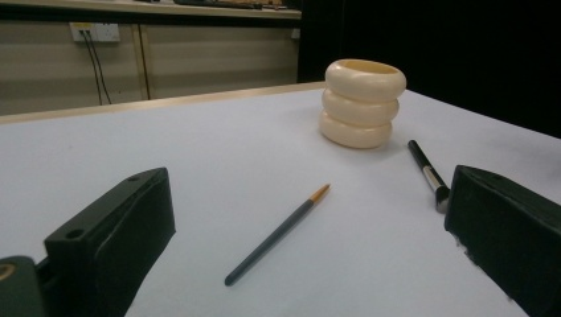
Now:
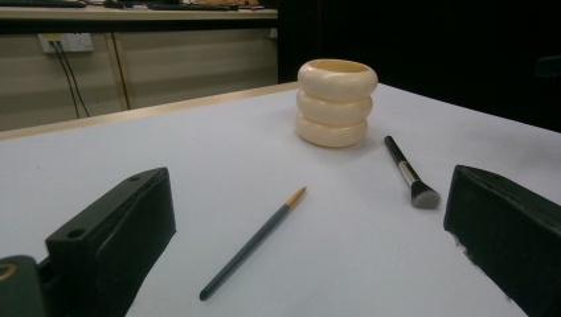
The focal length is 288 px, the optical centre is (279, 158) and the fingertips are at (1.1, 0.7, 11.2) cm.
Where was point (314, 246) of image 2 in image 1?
[336, 243]
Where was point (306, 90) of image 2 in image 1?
[333, 89]
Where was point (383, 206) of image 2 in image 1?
[406, 209]
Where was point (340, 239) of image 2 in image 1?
[363, 238]
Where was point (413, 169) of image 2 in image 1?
[438, 175]
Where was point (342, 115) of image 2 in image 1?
[367, 116]
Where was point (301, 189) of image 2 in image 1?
[324, 186]
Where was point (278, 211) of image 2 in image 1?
[302, 205]
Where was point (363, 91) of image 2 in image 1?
[390, 93]
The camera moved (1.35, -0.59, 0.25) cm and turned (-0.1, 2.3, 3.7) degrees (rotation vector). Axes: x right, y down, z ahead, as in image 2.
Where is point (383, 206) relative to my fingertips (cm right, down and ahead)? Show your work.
In image 1: (406, 209)
Lens distortion: small, but the shift is too small to rely on once the turn is undone
Depth ≈ 27.8 cm
Right of the camera = (x − centre x) × depth ÷ focal length = (383 − 279) × 27.8 ÷ 288 = 10.0 cm
Down from the camera = (y − centre y) × depth ÷ focal length = (206 − 158) × 27.8 ÷ 288 = 4.6 cm
Offset = (right, down, depth) − fingertips = (10.0, 4.6, 27.8) − (1.1, 0.7, 11.2) = (8.9, 3.9, 16.6) cm
Would the fingertips close on that exact spot? no
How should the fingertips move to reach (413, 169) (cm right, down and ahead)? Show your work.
In image 1: (438, 175)
Lens distortion: small, but the shift is too small to rely on once the turn is undone
Depth ≈ 32.2 cm
Right of the camera = (x − centre x) × depth ÷ focal length = (413 − 279) × 32.2 ÷ 288 = 15.0 cm
Down from the camera = (y − centre y) × depth ÷ focal length = (169 − 158) × 32.2 ÷ 288 = 1.2 cm
Offset = (right, down, depth) − fingertips = (15.0, 1.2, 32.2) − (1.1, 0.7, 11.2) = (13.9, 0.5, 21.0) cm
Would the fingertips close on that exact spot? no
